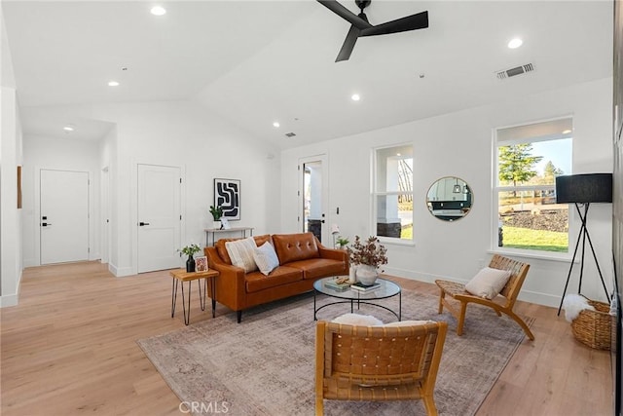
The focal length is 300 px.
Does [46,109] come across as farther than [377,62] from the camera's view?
Yes

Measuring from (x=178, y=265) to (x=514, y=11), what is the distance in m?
6.45

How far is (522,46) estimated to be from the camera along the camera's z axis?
10.4 feet

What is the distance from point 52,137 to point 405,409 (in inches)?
311

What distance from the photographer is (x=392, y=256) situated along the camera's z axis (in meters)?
5.47

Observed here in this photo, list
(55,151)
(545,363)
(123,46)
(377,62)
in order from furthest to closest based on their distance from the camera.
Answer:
(55,151)
(377,62)
(123,46)
(545,363)

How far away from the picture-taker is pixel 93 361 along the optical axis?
8.08ft

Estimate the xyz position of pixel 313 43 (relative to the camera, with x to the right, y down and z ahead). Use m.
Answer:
(0.03, -2.12, 3.86)

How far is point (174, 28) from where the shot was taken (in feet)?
10.6

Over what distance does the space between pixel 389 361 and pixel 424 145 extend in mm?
4258

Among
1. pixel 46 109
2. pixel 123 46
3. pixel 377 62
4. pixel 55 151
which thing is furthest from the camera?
pixel 55 151

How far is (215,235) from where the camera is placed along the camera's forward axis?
6656 mm

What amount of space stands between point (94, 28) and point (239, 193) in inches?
171

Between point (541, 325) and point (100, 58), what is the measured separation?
18.9ft

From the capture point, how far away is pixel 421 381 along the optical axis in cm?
154

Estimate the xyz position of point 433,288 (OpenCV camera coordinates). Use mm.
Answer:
(1873, 1239, 4586)

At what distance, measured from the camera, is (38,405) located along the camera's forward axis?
1.93m

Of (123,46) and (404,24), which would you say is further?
(123,46)

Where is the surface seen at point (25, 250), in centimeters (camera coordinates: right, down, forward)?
(-574, 86, 601)

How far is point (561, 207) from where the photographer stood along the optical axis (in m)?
3.81

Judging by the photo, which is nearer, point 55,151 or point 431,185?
point 431,185

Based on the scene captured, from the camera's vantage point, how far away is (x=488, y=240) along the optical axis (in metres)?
4.31

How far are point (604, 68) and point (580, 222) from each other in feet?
5.63
